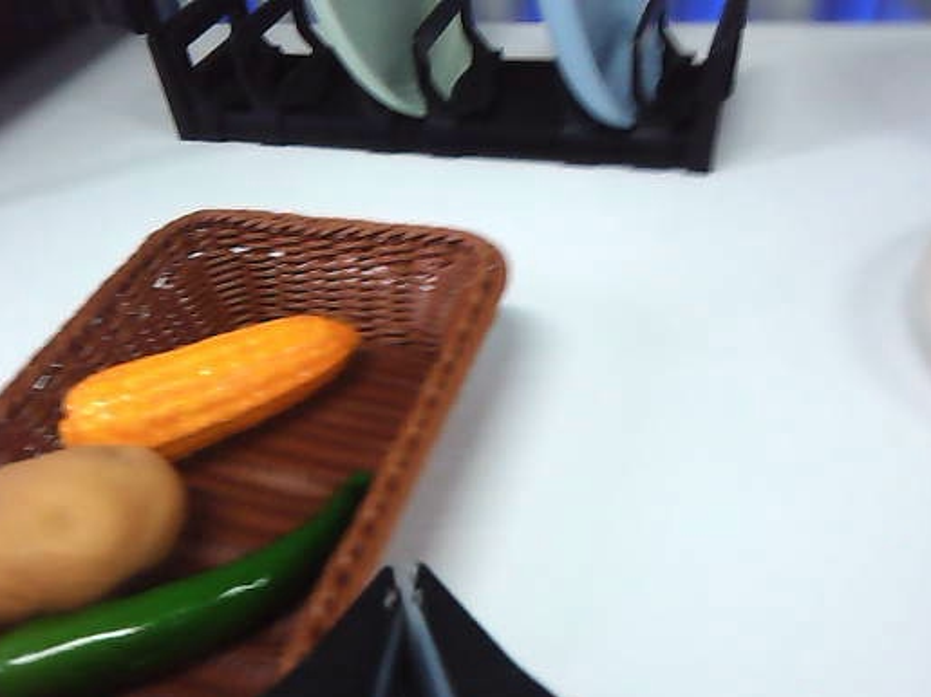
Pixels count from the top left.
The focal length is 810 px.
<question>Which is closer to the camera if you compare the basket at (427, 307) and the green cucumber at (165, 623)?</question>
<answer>The green cucumber.</answer>
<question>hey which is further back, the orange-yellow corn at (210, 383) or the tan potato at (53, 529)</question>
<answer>The orange-yellow corn is the more distant one.</answer>
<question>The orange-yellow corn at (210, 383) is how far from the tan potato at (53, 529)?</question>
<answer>Just about 0.099 meters.</answer>
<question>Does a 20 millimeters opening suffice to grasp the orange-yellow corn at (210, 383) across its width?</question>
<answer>No</answer>
